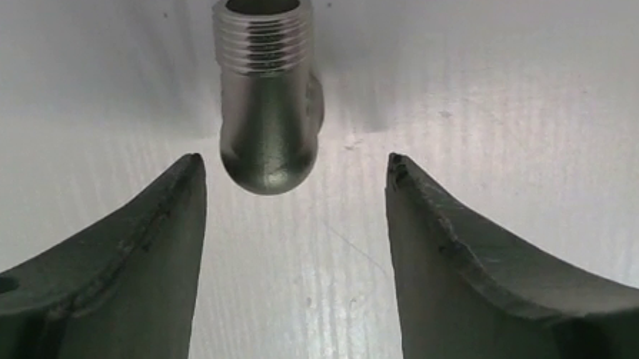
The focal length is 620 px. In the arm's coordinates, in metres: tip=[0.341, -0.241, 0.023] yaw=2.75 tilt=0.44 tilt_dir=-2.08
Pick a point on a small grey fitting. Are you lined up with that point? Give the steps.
Small grey fitting: at (270, 96)
Going straight down, the gripper lands at: (295, 168)
Offset right in the image ≈ -0.005 m
Offset up in the image ≈ 0.026 m
Image right, in the arm's axes = (cos(yaw), sin(yaw)) = (cos(2.75), sin(2.75)) = (-0.924, 0.382)
Image up, in the arm's axes = (-sin(yaw), cos(yaw)) = (-0.382, -0.924)
Move = offset right · image right + offset up · image up = -0.005 · (-0.924, 0.382) + 0.026 · (-0.382, -0.924) = (-0.005, -0.026) m
New position = tip + move = (0.341, -0.241) + (-0.005, -0.026) = (0.336, -0.267) m
Distance to move = √((-0.005)² + (-0.026)²) = 0.026 m
Lined up (within 0.02 m)? 0.026 ≥ 0.02, so no
